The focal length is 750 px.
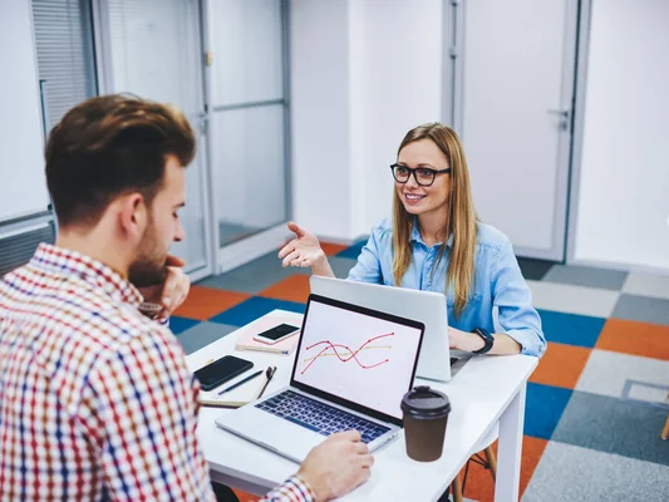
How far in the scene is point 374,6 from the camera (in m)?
5.63

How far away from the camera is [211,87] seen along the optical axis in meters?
4.96

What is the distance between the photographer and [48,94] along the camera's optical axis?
378 cm

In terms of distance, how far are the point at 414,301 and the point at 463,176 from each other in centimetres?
63

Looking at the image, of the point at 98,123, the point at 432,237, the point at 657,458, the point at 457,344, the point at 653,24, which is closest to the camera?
the point at 98,123

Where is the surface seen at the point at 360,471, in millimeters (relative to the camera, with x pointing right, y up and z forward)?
(48, -402, 1364)

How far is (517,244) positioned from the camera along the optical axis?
558cm

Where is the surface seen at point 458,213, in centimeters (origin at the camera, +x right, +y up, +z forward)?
(36, 11, 218)

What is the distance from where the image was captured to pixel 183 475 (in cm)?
104

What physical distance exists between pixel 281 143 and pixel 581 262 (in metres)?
2.45

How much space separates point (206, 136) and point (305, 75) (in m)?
1.17

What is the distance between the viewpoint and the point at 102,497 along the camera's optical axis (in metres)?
1.04

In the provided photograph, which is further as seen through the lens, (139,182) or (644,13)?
(644,13)

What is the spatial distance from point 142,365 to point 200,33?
419 centimetres

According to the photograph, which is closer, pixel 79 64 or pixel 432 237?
pixel 432 237

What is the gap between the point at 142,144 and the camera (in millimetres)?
1116

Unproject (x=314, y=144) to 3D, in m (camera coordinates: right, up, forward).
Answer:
(-0.16, 0.84, 5.89)

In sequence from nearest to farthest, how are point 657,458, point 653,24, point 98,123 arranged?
1. point 98,123
2. point 657,458
3. point 653,24

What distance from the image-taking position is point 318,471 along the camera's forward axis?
133 centimetres

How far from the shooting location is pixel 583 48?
5043mm

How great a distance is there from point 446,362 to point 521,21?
400 cm

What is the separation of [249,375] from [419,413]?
574 mm
